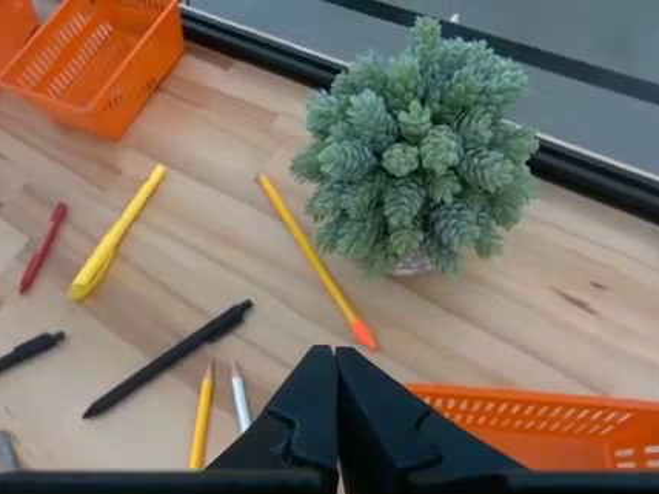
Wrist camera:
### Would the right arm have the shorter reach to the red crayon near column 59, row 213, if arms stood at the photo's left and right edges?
no

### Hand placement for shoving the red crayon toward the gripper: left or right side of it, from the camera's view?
left

